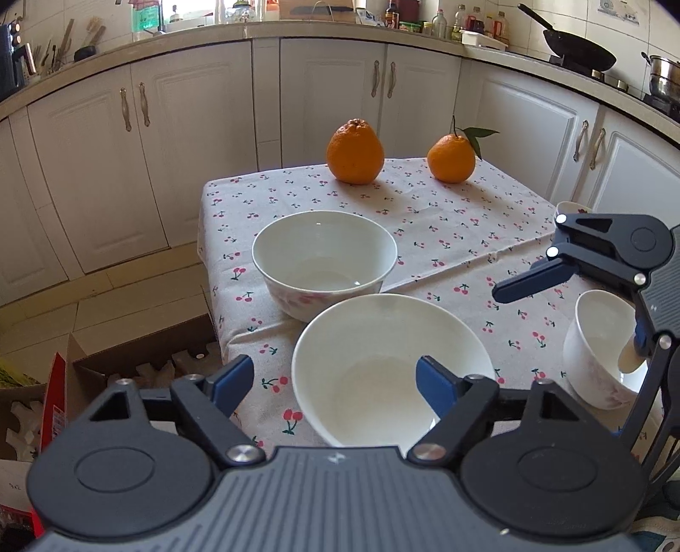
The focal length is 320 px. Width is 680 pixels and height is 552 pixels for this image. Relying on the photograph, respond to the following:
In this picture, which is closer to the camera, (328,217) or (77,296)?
(328,217)

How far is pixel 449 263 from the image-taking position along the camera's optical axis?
0.32m

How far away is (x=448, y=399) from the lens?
11.2 centimetres

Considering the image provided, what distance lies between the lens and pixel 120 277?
1.01m

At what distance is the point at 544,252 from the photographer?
0.35 m

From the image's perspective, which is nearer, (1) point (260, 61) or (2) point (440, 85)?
(1) point (260, 61)

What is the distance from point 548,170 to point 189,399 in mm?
1168

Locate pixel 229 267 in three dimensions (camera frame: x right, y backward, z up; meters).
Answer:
(-0.104, -0.294, 0.018)

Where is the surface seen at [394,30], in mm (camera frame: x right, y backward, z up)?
(195, -801, 863)

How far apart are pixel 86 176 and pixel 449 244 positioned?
1.05 meters

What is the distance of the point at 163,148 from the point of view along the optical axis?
0.82 meters

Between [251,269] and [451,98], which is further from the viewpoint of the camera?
[451,98]

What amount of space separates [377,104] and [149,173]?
2.735ft

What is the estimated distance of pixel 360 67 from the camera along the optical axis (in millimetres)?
901

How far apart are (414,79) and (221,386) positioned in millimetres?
1255

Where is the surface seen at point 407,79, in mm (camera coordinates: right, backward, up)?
(267, -989, 777)

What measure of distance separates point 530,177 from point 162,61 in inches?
49.49

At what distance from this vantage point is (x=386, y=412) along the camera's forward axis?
19.5 centimetres

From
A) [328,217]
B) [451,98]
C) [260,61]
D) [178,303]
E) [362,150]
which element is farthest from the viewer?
[451,98]

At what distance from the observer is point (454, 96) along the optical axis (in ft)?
3.63

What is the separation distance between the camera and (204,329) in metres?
0.58

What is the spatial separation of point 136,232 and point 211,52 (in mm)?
658

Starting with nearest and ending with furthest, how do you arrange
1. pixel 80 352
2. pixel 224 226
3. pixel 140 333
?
1. pixel 224 226
2. pixel 80 352
3. pixel 140 333
